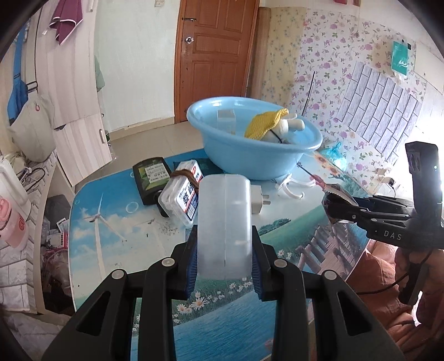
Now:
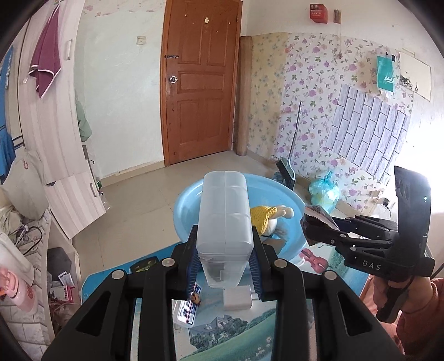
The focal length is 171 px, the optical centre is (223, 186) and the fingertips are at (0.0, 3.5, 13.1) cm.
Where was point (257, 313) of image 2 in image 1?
[268, 220]
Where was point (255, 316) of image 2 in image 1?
[265, 223]
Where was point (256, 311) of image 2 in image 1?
[266, 218]
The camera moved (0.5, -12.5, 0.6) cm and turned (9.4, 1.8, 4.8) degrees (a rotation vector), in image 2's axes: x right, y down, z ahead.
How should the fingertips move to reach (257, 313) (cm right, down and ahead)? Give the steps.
Match in image 1: (268, 220)
Lens distortion: too large to triangulate
Estimated depth ≈ 21.6 cm
Right of the camera ≈ 5.6 cm
Down from the camera ≈ 20.5 cm
From the fingertips = (right, down, depth) − fingertips = (5.6, 20.5, 21.6) − (0.0, 3.5, 13.1) = (5.6, 17.0, 8.5) cm
Between the fingers? no
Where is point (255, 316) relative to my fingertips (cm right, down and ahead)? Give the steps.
Match in image 1: (265, 223)
Lens distortion: too large to triangulate
Estimated depth ≈ 21.0 cm
Right of the camera ≈ 5.1 cm
Down from the camera ≈ 20.8 cm
From the fingertips = (right, down, depth) − fingertips = (5.1, 20.8, 21.0) − (0.0, 3.5, 13.1) = (5.1, 17.3, 7.9) cm
Between the fingers? no
